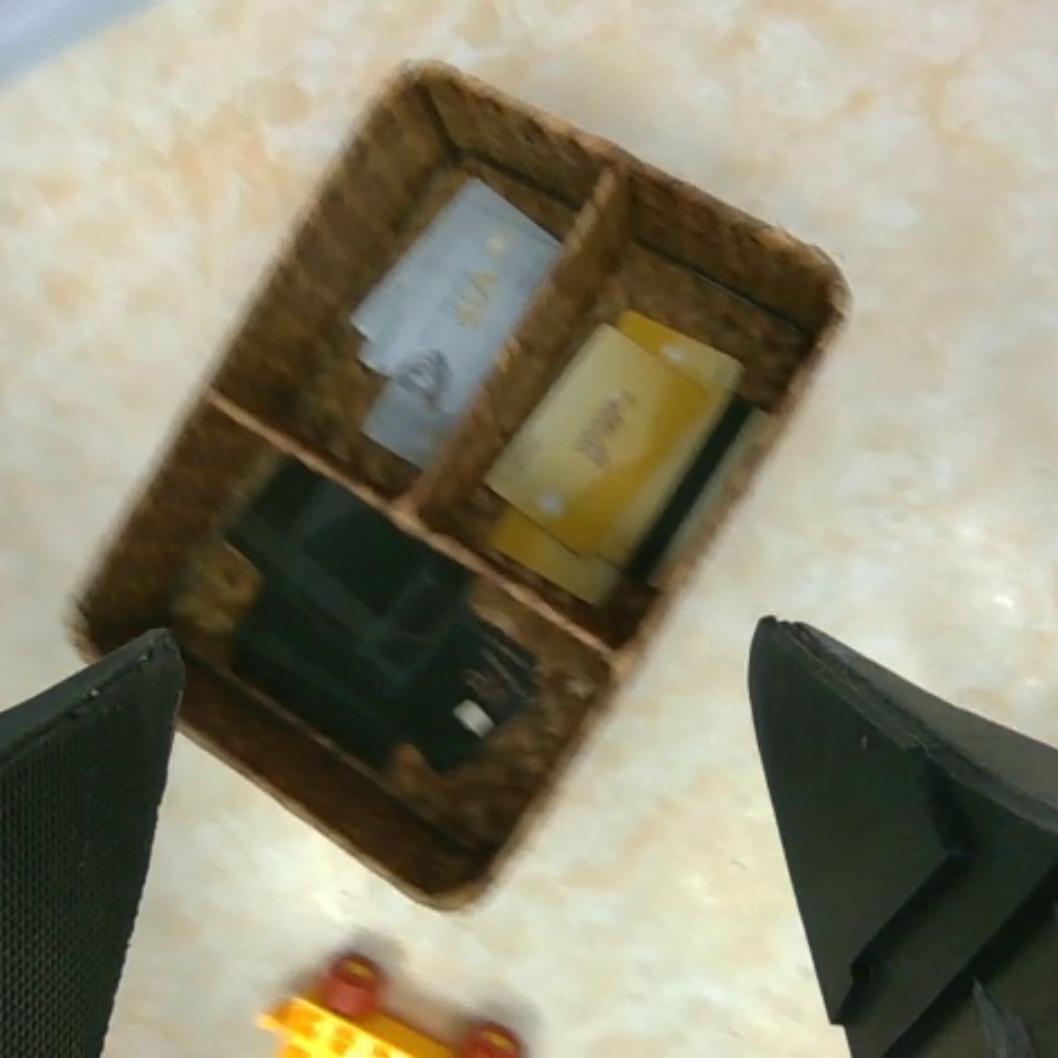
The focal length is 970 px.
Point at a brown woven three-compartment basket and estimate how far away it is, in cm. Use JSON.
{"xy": [676, 258], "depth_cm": 40.7}
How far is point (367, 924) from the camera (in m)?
0.41
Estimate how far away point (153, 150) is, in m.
0.46
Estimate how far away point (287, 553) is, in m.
0.43
